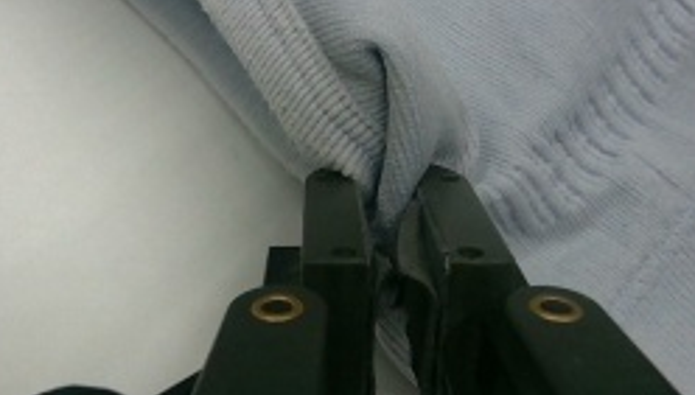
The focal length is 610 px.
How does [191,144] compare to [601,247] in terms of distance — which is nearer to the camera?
[601,247]

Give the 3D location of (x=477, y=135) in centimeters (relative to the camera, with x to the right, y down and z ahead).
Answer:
(2.6, -1.2, 12.6)

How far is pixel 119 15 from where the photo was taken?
0.547 ft

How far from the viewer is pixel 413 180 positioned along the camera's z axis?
0.353ft

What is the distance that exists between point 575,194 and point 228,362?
88 mm

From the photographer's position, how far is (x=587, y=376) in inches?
2.45

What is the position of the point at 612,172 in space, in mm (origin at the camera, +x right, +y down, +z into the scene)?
(56, -5, 131)

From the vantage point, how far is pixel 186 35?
0.488 feet

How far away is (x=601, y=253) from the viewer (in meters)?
0.122

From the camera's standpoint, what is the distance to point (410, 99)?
107 mm

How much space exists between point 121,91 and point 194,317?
0.065 metres

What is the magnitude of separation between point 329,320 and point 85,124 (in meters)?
0.096

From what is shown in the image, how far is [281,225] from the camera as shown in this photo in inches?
5.25

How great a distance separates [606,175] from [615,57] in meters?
0.035

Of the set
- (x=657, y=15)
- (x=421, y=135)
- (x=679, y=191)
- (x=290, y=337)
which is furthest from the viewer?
(x=657, y=15)

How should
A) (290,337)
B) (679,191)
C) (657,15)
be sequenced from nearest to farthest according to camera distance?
(290,337) < (679,191) < (657,15)

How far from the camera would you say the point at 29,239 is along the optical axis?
130 mm

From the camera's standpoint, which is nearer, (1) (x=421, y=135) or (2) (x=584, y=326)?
(2) (x=584, y=326)

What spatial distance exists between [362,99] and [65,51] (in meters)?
0.093

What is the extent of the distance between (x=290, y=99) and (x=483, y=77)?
4.9 cm

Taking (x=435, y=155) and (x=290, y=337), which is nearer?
(x=290, y=337)

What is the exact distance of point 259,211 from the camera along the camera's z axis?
0.444 ft

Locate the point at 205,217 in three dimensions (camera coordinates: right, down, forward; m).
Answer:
(-0.031, 0.004, 0.134)
